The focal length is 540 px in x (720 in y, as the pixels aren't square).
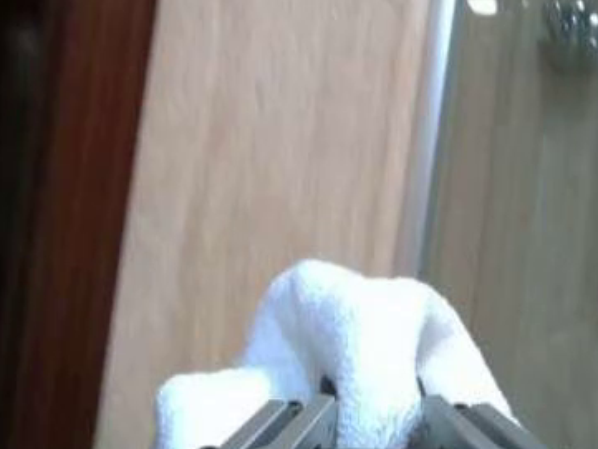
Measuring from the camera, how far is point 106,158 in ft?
1.313

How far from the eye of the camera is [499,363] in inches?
28.50

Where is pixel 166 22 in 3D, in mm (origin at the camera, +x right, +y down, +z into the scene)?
(-108, -125, 448)

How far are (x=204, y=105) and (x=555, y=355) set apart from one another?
20.21 inches

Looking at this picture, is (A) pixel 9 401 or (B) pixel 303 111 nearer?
(A) pixel 9 401

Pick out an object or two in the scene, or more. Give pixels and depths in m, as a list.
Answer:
- towel (360, 345): 0.158 m

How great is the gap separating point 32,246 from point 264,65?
0.256 metres

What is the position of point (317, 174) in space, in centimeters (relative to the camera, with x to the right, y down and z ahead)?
(2.2, -4.4, 63.3)

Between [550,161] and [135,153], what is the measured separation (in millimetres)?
559

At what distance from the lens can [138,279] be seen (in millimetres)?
458

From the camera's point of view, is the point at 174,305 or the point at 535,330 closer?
the point at 174,305

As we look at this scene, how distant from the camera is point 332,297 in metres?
0.173

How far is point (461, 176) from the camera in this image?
0.785 meters

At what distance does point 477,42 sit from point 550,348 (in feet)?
1.160

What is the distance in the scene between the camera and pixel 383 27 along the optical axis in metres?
0.711

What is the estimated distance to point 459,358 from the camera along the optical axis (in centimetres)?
18.3

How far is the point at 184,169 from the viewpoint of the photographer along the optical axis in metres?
0.480

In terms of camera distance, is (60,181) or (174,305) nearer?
(60,181)
